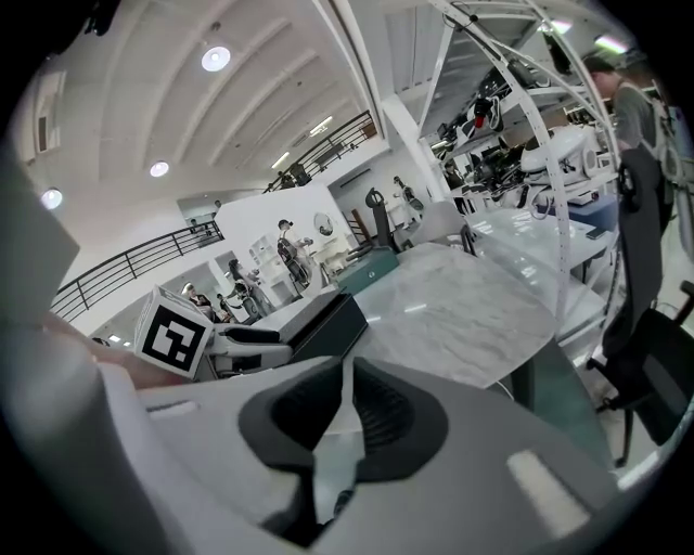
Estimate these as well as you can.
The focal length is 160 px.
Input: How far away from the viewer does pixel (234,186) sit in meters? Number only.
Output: 5.68
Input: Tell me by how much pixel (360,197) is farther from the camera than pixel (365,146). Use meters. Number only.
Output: 1.34
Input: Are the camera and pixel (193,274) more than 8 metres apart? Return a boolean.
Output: False
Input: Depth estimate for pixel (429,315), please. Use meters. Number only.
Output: 0.30
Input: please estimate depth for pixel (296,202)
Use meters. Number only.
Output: 3.67
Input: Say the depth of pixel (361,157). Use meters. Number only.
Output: 4.12
